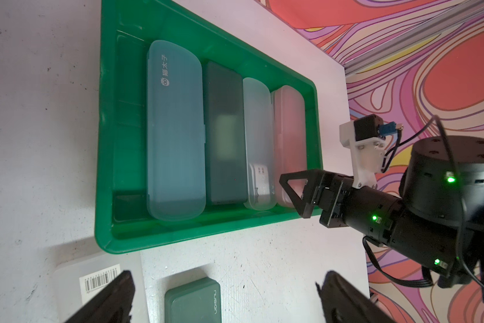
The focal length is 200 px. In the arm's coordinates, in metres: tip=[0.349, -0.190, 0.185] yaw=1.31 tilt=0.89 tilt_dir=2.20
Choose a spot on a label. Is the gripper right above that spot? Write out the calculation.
Label: pixel (93, 281)
Where the gripper would land: (155, 248)
Offset right in the image ≈ -0.043 m
Offset up in the image ≈ -0.028 m
Image right, in the arm's axes = (cos(yaw), sin(yaw)) = (cos(1.31), sin(1.31)) = (0.258, 0.966)
Image up, in the arm's axes = (-sin(yaw), cos(yaw)) = (-0.966, 0.258)
Move = offset right × image right + offset up × image up = -0.043 × (0.258, 0.966) + (-0.028) × (-0.966, 0.258) = (0.016, -0.049) m
Goal = tip + move = (0.349, -0.190) + (0.016, -0.049) = (0.365, -0.239) m
Distance to move = √(0.016² + (-0.049)²) = 0.052 m
Lined up (within 0.02 m)? 0.052 ≥ 0.02, so no
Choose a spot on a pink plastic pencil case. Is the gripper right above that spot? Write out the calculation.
Pink plastic pencil case: pixel (291, 160)
Where the gripper would land: (155, 248)
Offset right in the image ≈ 0.240 m
Offset up in the image ≈ 0.114 m
Image right, in the arm's axes = (cos(yaw), sin(yaw)) = (cos(1.31), sin(1.31)) = (0.258, 0.966)
Image up, in the arm's axes = (-sin(yaw), cos(yaw)) = (-0.966, 0.258)
Move = offset right × image right + offset up × image up = 0.240 × (0.258, 0.966) + 0.114 × (-0.966, 0.258) = (-0.048, 0.261) m
Goal = tip + move = (0.349, -0.190) + (-0.048, 0.261) = (0.301, 0.071) m
Distance to move = √((-0.048)² + 0.261²) = 0.265 m
Lined up (within 0.02 m)? 0.265 ≥ 0.02, so no
